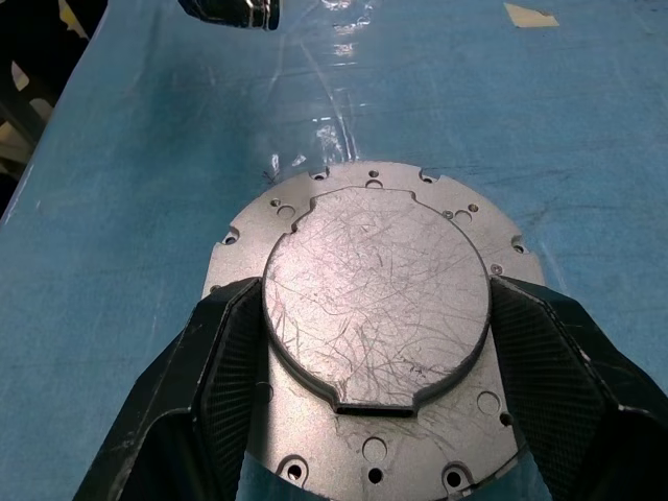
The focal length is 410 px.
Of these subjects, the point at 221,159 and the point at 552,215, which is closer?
the point at 552,215

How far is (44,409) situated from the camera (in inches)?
4.86

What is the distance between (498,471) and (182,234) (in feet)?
0.413

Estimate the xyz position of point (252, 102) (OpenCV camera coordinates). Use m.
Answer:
(-0.036, -0.072, 0.197)

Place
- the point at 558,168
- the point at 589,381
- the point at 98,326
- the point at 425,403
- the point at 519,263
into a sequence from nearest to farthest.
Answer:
the point at 589,381 → the point at 425,403 → the point at 519,263 → the point at 98,326 → the point at 558,168

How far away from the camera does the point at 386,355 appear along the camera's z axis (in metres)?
0.087

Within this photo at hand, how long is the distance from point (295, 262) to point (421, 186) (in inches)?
1.82

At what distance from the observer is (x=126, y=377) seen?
12.7 centimetres

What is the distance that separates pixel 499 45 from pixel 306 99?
0.106 meters

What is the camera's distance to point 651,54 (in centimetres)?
19.9

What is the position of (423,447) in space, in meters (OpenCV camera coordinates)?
(0.019, 0.038, 0.081)

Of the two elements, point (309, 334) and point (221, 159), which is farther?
point (221, 159)

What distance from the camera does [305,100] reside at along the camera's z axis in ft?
0.642

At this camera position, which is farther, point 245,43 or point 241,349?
point 245,43

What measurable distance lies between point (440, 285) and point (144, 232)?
11.5 cm

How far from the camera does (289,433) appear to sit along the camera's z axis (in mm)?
83

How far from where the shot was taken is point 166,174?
174mm

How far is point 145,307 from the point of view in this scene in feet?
0.458

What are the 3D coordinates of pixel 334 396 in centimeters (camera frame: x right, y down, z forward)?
(0.1, 2.9, 8.3)

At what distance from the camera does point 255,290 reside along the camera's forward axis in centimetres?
9.6

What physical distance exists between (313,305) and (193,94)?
156 millimetres

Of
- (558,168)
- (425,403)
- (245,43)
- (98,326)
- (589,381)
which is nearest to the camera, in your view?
(589,381)

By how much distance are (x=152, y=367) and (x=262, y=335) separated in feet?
0.107
